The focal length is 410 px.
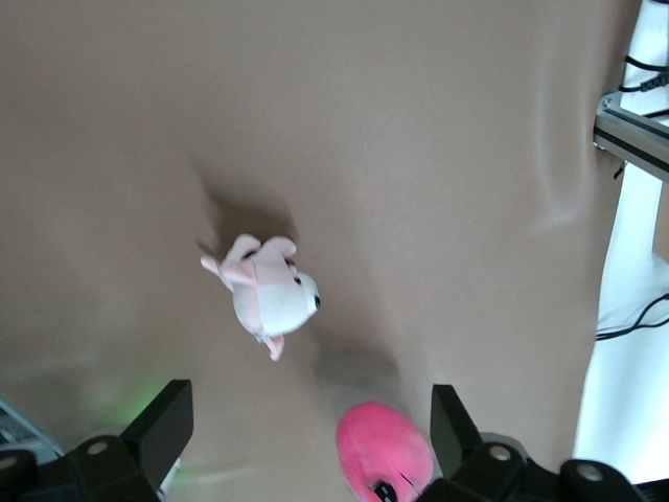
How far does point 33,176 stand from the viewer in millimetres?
545

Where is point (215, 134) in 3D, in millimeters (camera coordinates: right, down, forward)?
(-159, -158, 526)

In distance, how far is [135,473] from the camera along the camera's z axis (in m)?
0.089

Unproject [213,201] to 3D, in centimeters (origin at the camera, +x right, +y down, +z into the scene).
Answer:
(-17.8, -7.8, 58.2)

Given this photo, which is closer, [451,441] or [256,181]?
[451,441]

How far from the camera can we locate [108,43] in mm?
458

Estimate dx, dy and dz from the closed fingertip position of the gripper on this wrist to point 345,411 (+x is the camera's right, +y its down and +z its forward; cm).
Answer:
(2.8, 28.5, 73.5)

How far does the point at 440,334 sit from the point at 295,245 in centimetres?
33.8

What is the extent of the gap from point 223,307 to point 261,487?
653 millimetres

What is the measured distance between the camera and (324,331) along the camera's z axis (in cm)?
75.0

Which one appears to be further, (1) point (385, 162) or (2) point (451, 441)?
(1) point (385, 162)

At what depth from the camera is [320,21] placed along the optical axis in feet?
1.506

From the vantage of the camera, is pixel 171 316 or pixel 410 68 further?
pixel 171 316

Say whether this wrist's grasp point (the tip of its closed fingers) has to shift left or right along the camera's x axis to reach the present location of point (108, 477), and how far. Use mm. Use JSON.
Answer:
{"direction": "left", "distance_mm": 41}

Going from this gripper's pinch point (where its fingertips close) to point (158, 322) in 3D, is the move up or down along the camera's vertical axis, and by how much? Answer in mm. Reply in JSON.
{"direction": "down", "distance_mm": 57}

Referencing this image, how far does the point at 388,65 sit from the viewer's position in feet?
1.607

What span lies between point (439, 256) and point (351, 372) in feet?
1.035

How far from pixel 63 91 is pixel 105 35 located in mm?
91

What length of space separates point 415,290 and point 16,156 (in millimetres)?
615

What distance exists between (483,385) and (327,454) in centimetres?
42.1

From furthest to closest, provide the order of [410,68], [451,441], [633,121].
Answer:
[633,121], [410,68], [451,441]

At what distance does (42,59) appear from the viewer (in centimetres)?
46.4

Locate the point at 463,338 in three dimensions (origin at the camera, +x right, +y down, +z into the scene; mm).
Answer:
(243, 160, 780)

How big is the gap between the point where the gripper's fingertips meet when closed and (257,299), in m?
0.420

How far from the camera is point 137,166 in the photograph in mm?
545

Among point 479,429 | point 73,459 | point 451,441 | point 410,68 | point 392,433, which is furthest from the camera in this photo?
point 479,429

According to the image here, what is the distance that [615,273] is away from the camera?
706mm
